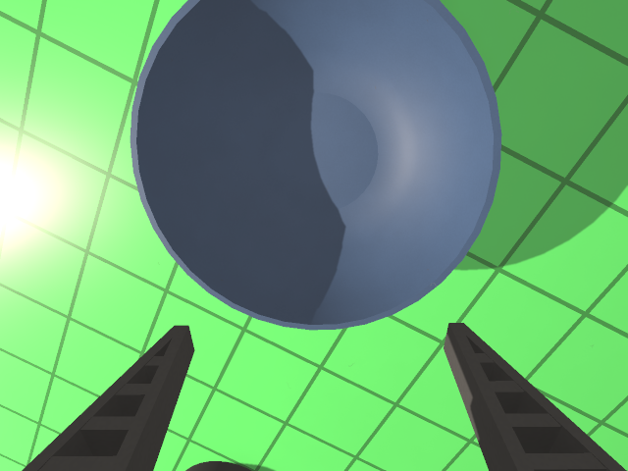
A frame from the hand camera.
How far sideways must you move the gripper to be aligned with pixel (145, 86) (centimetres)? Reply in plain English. Relative to the jaws, the side-to-side position of pixel (145, 86) is 7.3 cm left.
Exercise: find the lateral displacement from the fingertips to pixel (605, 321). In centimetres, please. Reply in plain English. The sideways correction needed to align the end effector with pixel (605, 321) is 17.0 cm right.
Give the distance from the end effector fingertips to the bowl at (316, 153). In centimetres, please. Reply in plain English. The Euclidean distance from the gripper fingertips to the bowl at (316, 153) is 13.9 cm.
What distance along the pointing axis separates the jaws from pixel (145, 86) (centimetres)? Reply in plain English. Looking down the gripper's axis, the fingertips are behind pixel (145, 86) by 10.6 cm.
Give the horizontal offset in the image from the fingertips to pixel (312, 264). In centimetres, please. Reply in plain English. The left/right gap between the gripper fingers and pixel (312, 264) measures 0.2 cm left.
